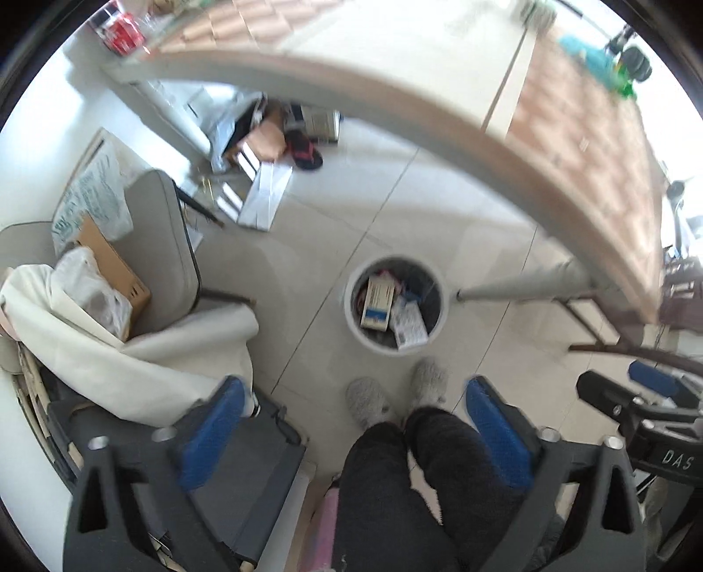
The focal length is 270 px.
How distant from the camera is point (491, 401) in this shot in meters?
0.088

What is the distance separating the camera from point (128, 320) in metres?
0.335

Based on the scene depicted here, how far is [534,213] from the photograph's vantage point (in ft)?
0.636

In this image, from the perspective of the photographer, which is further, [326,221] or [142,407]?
[326,221]

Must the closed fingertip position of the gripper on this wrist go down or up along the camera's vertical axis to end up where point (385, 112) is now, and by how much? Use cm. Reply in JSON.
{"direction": "up", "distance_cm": 19.0}

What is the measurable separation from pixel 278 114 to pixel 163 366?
87.9 centimetres

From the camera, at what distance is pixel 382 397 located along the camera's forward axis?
2.597ft

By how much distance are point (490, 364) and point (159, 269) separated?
1008 mm

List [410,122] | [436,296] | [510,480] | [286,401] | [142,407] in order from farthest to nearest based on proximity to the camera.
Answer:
[286,401]
[436,296]
[142,407]
[410,122]
[510,480]

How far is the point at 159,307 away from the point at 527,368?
115.4 centimetres

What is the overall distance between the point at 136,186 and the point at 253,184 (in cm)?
46.8

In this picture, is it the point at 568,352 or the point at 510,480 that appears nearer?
the point at 510,480

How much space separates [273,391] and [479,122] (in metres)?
0.890

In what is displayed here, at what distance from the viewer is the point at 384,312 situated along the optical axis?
69.1 centimetres

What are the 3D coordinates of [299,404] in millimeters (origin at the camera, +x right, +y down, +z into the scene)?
(-177, 343, 839)

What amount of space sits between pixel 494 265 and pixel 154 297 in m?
1.018

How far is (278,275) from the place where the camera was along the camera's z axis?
2.862 feet

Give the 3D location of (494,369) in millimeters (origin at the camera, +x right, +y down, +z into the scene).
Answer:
(506, 244, 850)

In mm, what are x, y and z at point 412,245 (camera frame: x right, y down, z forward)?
(201, -188, 881)

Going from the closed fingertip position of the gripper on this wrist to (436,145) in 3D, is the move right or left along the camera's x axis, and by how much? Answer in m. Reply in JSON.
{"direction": "right", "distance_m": 0.069}

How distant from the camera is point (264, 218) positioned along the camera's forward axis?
864 mm

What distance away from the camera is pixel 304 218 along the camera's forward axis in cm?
88.7

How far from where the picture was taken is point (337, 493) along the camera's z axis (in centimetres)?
70.3

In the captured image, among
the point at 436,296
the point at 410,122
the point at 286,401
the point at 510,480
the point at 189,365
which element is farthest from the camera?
the point at 286,401

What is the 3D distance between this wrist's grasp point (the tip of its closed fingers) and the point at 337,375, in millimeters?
747

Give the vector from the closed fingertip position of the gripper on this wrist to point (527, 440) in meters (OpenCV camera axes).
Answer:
(0.055, 0.009, -0.067)
